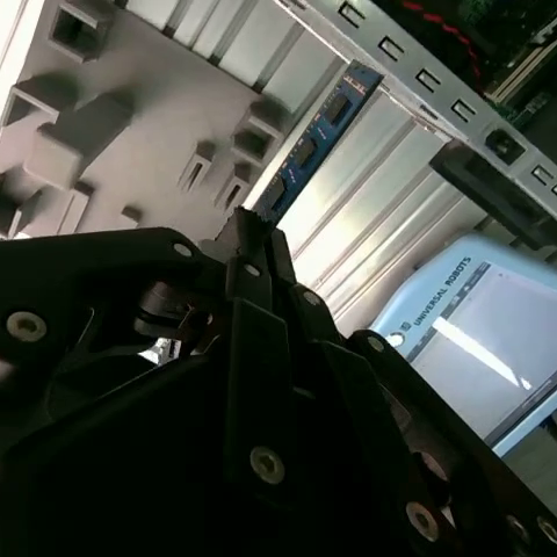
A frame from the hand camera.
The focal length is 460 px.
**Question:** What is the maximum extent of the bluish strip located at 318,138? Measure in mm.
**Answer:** 58 mm

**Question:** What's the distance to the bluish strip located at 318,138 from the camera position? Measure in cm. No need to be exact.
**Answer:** 15 cm

